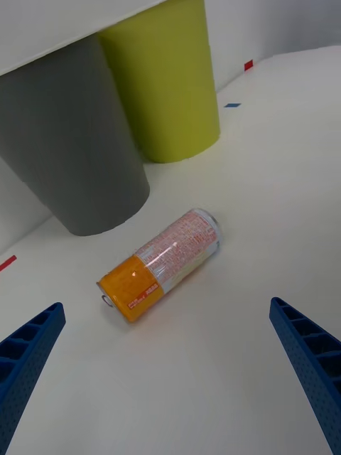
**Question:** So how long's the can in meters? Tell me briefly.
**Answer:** Roughly 0.134 m at its longest.

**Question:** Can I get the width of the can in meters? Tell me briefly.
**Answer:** I'd put it at 0.051 m.

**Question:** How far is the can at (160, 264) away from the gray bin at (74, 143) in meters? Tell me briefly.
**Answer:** 0.185 m or so.

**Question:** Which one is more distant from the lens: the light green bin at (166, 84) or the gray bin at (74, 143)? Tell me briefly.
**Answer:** The light green bin is further away.

